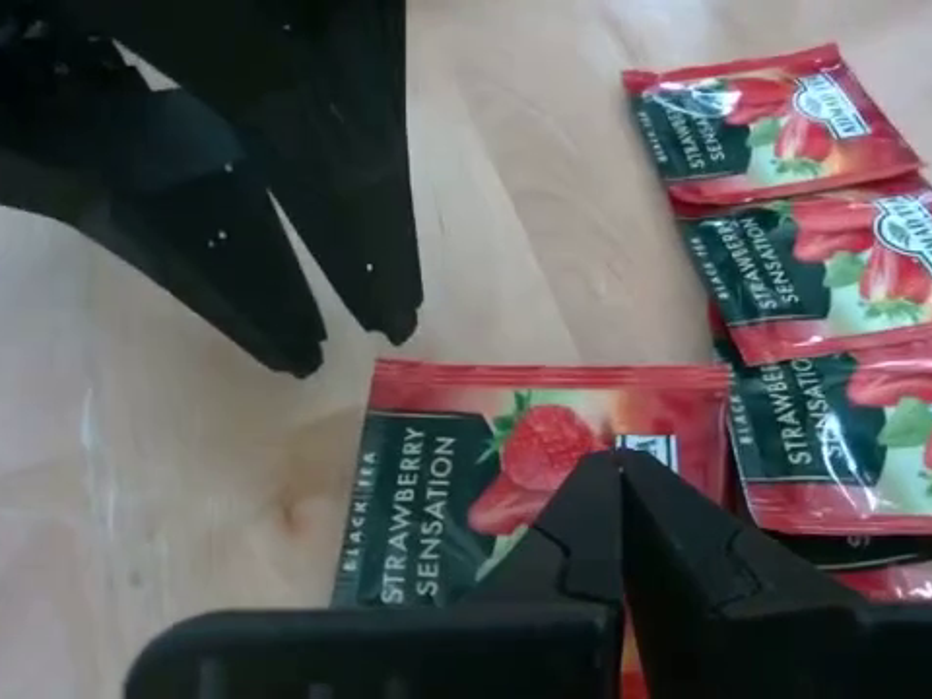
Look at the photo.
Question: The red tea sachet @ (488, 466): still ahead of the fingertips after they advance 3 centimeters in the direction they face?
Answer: no

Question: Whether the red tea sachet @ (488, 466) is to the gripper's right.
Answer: no

